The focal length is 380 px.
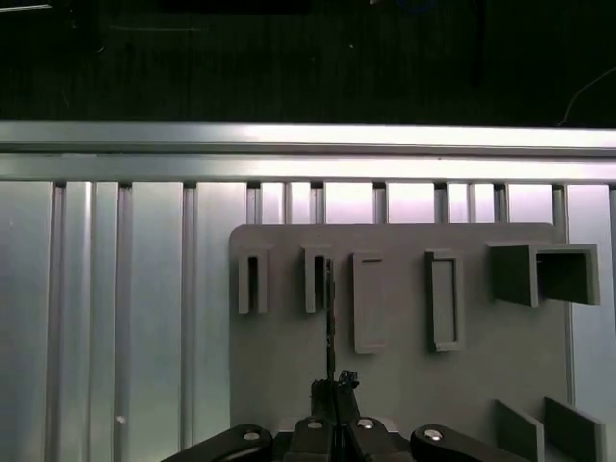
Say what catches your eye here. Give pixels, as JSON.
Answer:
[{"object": "ram", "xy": [330, 323]}]

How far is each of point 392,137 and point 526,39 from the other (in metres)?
1.17

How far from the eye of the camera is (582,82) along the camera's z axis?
1113mm

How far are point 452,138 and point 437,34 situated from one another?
102.3 cm

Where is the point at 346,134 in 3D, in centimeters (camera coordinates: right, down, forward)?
(2.5, -6.4, 24.0)

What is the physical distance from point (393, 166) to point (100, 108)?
1.03 metres

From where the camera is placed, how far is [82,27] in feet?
3.34

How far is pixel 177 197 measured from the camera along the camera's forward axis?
23.4 cm

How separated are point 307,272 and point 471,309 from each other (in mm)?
106

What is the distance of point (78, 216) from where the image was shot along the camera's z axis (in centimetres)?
23.0

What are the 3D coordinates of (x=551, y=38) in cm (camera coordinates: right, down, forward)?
(72.4, -58.6, 111.4)

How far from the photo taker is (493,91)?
42.81 inches

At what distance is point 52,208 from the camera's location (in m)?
0.23

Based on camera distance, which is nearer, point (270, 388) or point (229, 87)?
point (270, 388)

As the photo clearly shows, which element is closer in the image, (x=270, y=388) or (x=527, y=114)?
(x=270, y=388)

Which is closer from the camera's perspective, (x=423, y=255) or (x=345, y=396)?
(x=345, y=396)

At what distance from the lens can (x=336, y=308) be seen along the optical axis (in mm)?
229

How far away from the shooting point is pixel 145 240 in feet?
0.76
